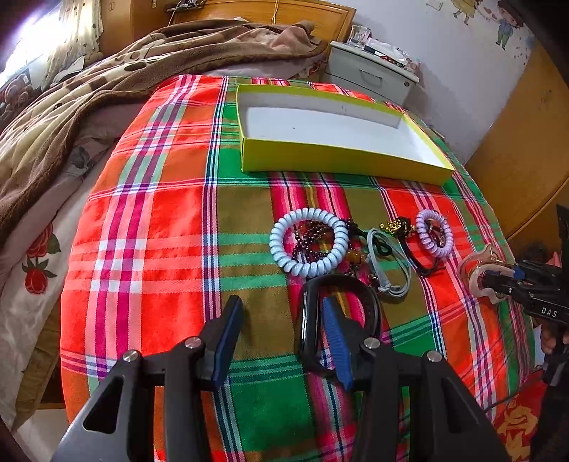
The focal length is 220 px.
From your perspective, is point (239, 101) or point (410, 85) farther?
point (410, 85)

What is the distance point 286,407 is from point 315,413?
0.018m

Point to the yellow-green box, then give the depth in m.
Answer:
(338,158), 0.182 m

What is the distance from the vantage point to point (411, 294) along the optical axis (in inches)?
5.78

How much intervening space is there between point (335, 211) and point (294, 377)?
130 millimetres

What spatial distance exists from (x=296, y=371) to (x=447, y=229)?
0.641 feet

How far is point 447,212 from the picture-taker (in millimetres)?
215

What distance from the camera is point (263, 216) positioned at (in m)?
0.159

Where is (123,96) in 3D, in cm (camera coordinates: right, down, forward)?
(-30.2, -28.2, 26.2)

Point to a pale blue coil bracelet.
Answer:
(307, 245)

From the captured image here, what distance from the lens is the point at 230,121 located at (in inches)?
8.79

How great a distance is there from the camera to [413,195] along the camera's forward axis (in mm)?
211

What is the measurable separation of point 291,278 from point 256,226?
0.044 metres

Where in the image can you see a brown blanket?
[106,82]

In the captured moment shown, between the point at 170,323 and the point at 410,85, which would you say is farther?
the point at 410,85

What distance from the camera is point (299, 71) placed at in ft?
2.042

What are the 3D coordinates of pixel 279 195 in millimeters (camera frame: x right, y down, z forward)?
(-1, -39, 171)

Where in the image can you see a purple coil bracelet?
(433, 233)

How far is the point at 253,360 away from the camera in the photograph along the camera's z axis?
0.108 metres

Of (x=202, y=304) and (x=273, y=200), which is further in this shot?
(x=273, y=200)

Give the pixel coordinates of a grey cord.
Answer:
(389, 273)

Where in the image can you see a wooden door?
(526,135)

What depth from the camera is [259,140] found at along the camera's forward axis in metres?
0.155
